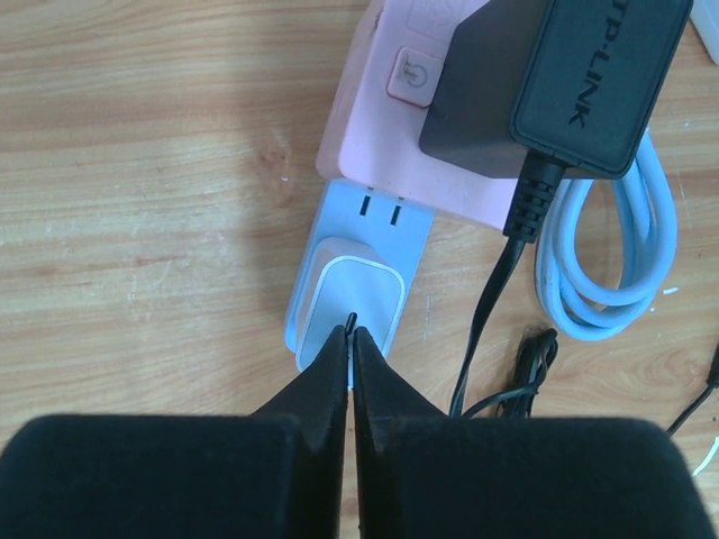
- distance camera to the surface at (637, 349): 25.6 cm
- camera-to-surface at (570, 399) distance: 25.4 cm
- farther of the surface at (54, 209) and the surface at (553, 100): the surface at (54, 209)
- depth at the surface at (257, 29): 19.3 cm
